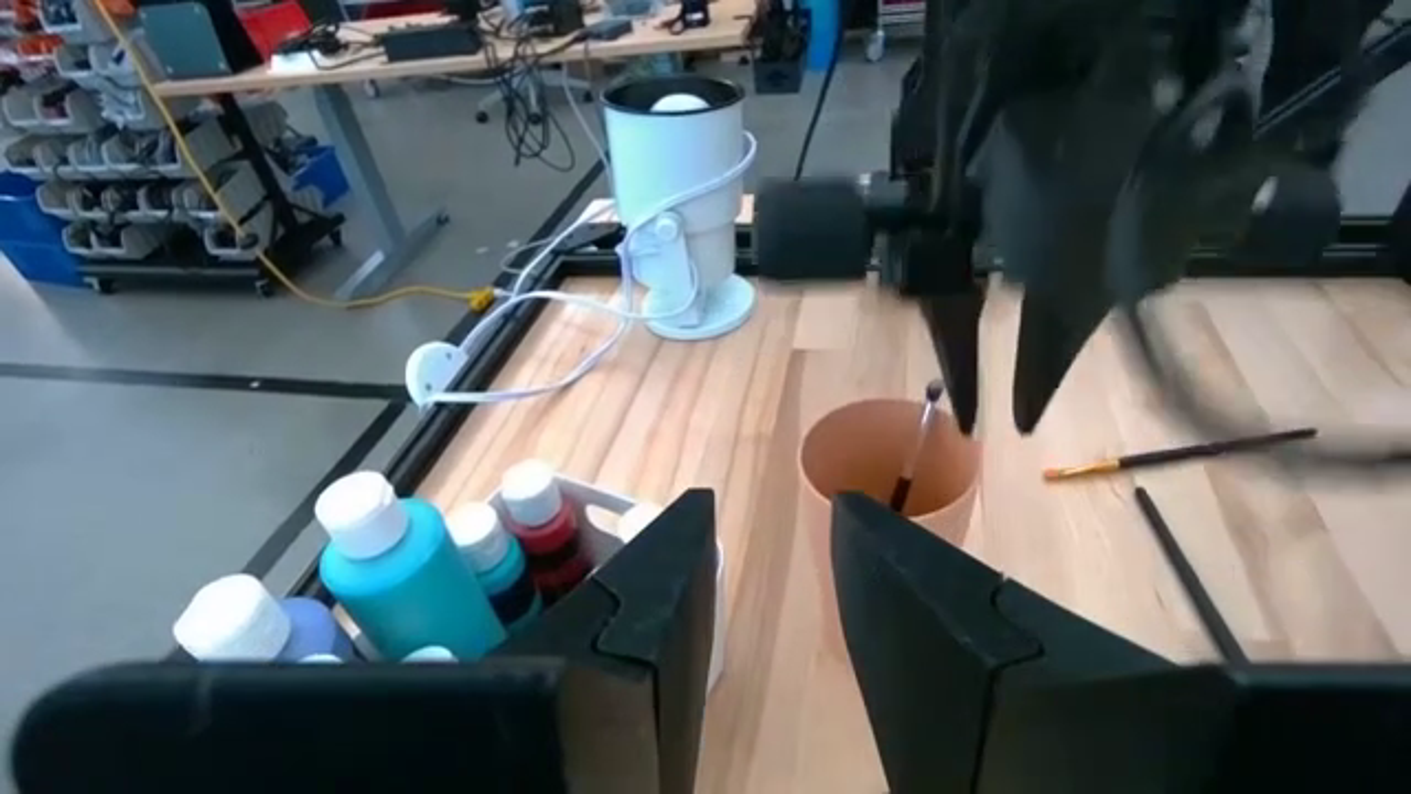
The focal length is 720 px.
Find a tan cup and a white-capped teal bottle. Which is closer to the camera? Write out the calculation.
Tan cup: pixel (860, 442), depth ≈ 32.7 cm
White-capped teal bottle: pixel (404, 585), depth ≈ 27.3 cm
Depths: 27.3 < 32.7
Answer: white-capped teal bottle
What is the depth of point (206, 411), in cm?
213.5
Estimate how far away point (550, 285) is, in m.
0.70
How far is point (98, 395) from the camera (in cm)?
227.4
